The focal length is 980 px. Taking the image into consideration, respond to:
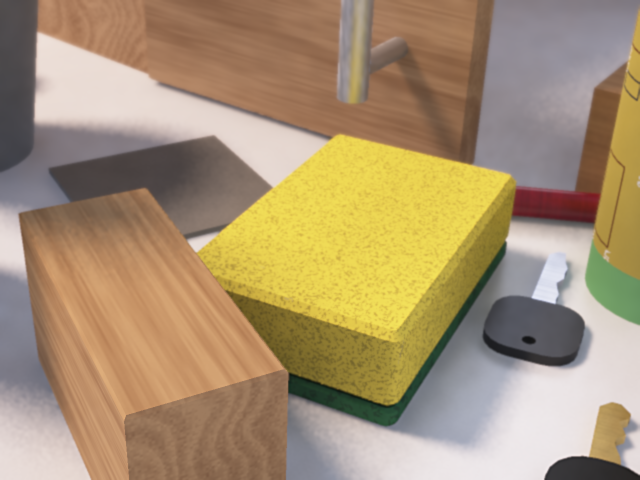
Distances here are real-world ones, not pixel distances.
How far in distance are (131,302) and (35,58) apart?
0.597 feet

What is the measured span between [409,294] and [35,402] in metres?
0.10

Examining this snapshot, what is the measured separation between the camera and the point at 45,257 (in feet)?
0.73

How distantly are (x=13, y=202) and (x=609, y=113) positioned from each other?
21.1cm

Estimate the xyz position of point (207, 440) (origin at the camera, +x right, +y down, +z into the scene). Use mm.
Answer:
(-22, 39, 190)

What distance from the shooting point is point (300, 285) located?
24.9cm

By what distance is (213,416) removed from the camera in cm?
18.8

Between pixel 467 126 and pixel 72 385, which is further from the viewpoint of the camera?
pixel 467 126

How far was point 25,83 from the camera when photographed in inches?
13.93

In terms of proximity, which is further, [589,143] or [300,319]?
[589,143]

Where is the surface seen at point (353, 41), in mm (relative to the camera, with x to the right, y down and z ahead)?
(11, -66, 324)

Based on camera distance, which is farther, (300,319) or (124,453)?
(300,319)

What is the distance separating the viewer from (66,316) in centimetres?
21.0

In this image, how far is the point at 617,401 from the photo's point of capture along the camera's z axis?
0.26 m

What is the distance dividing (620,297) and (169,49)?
227 millimetres

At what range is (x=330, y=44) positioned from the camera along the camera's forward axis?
373 millimetres

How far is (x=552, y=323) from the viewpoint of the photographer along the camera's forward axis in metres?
0.28
